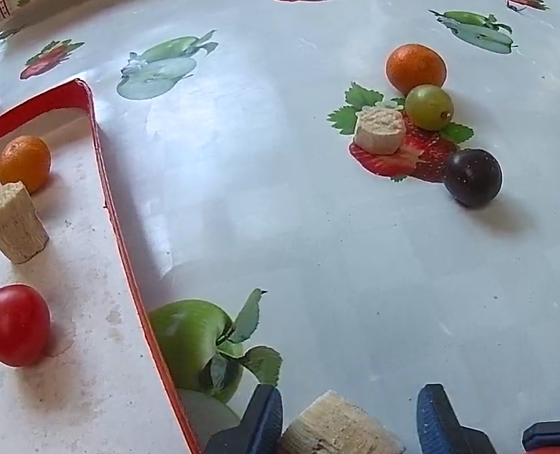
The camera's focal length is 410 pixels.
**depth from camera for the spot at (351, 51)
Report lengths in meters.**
around 0.280 m

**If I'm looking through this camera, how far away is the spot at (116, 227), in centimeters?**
around 15.2 cm

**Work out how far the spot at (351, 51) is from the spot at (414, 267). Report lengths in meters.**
around 0.188 m

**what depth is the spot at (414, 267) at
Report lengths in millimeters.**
around 162 mm

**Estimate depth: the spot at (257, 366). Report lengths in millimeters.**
around 142 mm

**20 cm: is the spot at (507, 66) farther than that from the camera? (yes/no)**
yes

